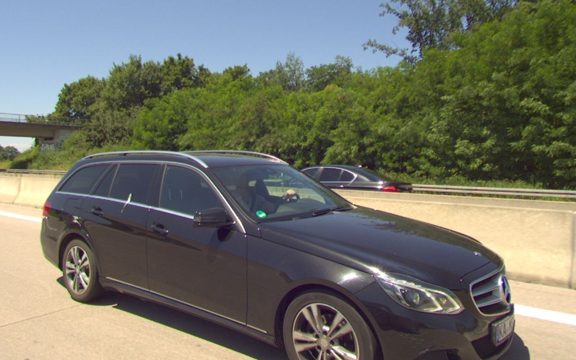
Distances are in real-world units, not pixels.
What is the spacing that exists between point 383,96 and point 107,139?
123ft

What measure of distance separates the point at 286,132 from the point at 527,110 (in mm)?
16341

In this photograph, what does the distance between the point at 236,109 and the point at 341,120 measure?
32.1 feet

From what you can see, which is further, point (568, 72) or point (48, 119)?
point (48, 119)

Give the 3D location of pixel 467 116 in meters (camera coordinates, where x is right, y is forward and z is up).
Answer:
(10.59, 29.04, 3.74)

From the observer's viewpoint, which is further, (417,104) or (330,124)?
(330,124)

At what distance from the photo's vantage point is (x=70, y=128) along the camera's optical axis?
61.6m

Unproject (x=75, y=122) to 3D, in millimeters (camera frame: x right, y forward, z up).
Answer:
(-33390, 70065, 8726)

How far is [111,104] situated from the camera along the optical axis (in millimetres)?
59394

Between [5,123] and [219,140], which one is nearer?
[219,140]

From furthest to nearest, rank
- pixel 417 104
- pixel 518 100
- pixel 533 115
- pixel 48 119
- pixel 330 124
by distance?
pixel 48 119 → pixel 330 124 → pixel 417 104 → pixel 533 115 → pixel 518 100

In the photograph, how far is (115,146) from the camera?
5536 centimetres

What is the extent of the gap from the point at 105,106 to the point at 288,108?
29.8 m

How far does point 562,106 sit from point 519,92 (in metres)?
2.13

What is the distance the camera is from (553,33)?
1027 inches

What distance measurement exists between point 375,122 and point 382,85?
8.71ft

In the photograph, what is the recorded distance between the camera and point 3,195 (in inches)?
557

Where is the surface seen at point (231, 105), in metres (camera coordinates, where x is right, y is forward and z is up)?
(-4.87, 39.38, 6.17)

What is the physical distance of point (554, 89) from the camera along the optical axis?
81.8 ft

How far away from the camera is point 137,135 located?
149 ft

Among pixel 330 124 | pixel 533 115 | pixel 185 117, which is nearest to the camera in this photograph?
pixel 533 115

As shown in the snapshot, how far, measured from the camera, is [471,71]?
91.1ft

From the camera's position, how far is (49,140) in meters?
63.4
